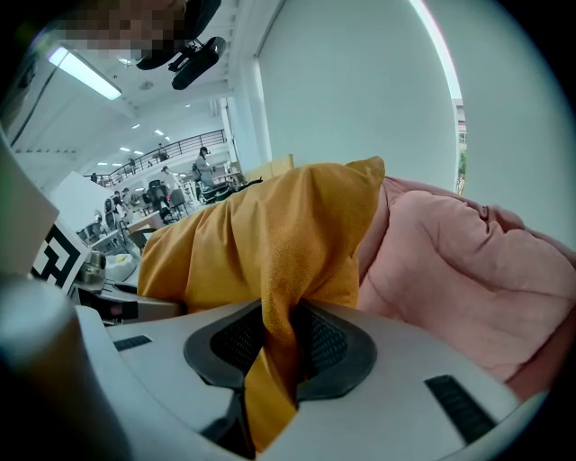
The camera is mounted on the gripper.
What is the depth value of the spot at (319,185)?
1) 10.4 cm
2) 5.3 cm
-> 1
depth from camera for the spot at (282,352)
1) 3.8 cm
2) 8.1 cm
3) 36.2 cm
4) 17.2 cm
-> 2
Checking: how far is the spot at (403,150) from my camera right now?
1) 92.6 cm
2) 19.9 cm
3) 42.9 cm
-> 3
